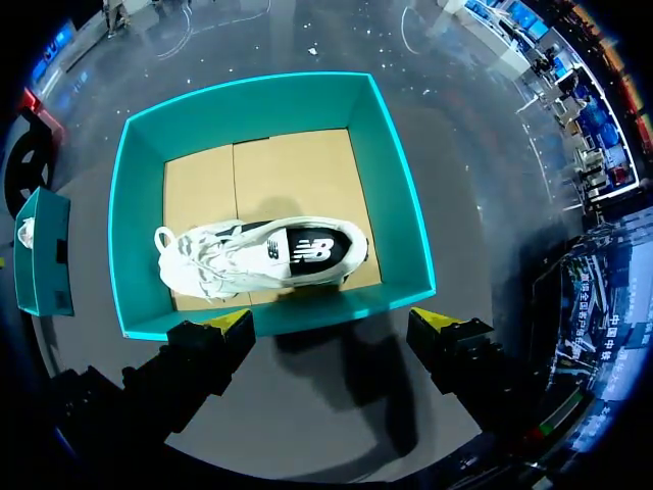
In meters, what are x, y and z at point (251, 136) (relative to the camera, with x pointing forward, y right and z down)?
(0.325, -0.136, -0.169)

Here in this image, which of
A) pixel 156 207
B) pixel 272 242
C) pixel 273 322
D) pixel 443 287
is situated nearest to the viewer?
pixel 273 322

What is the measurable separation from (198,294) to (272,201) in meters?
0.180

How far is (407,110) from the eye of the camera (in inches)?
16.48

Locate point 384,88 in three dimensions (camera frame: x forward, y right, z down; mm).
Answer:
(451, 136, -377)

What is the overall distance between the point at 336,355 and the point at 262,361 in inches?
4.74

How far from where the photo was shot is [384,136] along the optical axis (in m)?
0.250

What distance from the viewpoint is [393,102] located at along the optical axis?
0.417 meters

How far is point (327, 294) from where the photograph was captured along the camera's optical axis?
317mm

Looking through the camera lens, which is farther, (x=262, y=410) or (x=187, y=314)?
(x=262, y=410)

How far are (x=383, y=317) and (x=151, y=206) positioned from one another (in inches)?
16.71

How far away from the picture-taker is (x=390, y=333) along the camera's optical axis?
335 mm

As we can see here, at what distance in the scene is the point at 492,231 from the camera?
1.326 m

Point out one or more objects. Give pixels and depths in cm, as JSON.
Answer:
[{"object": "white shoe", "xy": [266, 256], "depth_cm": 22.2}]

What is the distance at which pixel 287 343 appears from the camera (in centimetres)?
30.6

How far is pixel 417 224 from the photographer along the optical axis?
0.721 feet

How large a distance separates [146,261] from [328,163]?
332 mm

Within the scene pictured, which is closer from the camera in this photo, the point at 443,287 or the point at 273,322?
the point at 273,322
